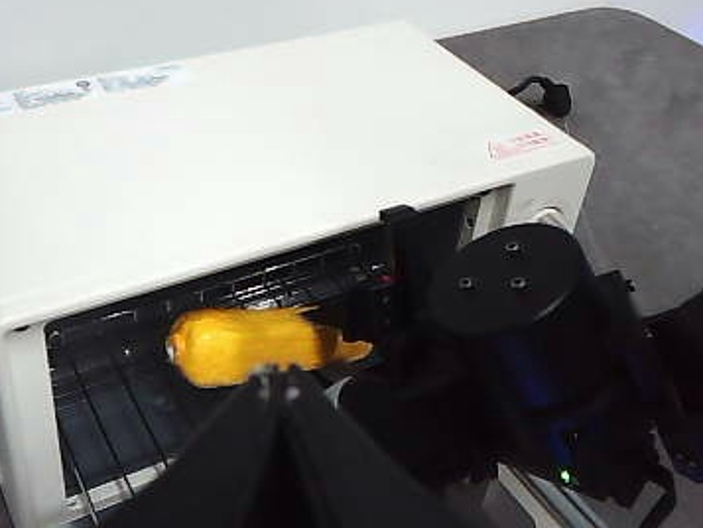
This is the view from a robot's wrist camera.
Judging from the image, how far is the spot at pixel (54, 517) from the spot at pixel (69, 24) (millimeters)?
=> about 519 millimetres
Judging from the image, how far is the spot at pixel (186, 373) from the spot at pixel (325, 10) (millimeters)?
=> about 637 millimetres
Judging from the image, how far is the spot at pixel (499, 136) from the spot at pixel (668, 97) (millimeters)?
=> about 558 millimetres
Depth-wise, which is further back, the spot at pixel (325, 10) or the spot at pixel (186, 373)?
=> the spot at pixel (325, 10)
Please tell me the depth of the spot at pixel (69, 24) as seen from the camera. I need it in millimeters.
=> about 835 millimetres
which one closer to camera, the spot at pixel (499, 136) or the spot at pixel (668, 97)?
=> the spot at pixel (499, 136)
Checking: how far is the spot at pixel (54, 517) from my camera right now (millimeters)?
=> about 488 millimetres
